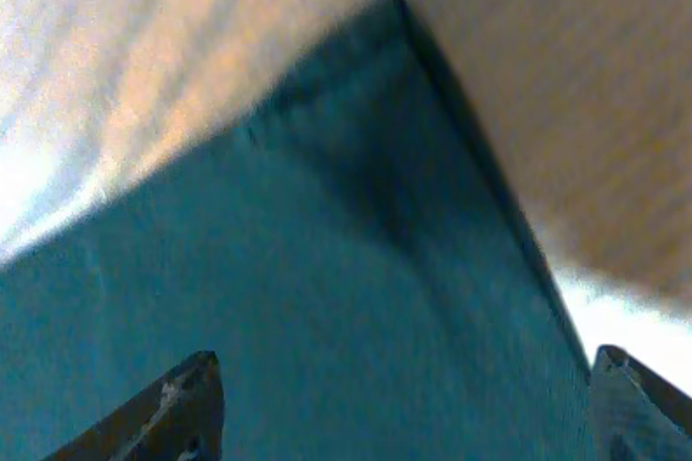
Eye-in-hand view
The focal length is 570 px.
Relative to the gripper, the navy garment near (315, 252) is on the left.
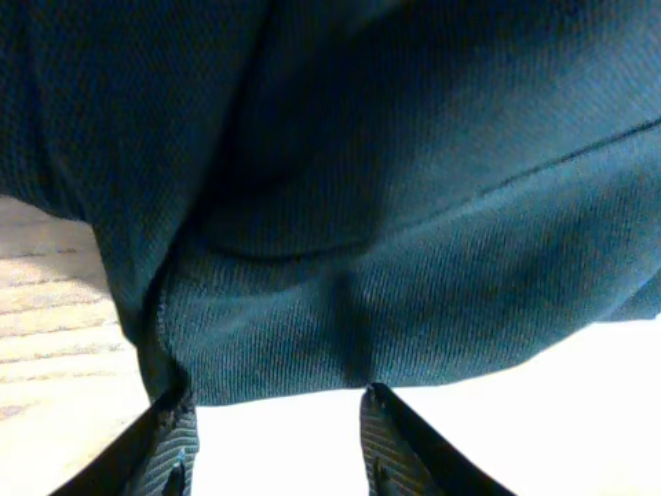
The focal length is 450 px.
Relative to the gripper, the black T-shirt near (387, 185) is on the right.
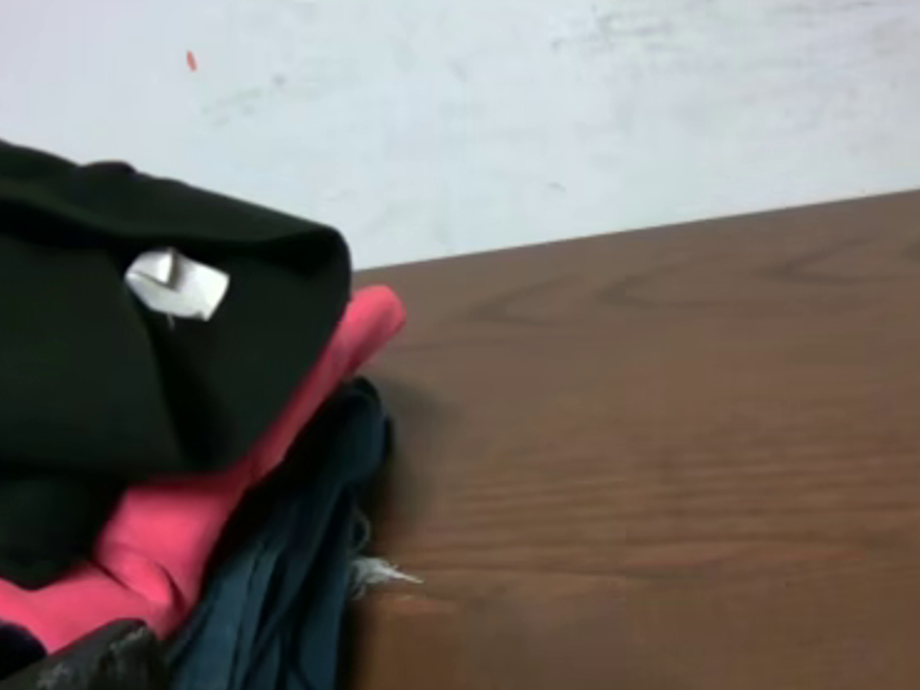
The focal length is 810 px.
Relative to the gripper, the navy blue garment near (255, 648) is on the left.
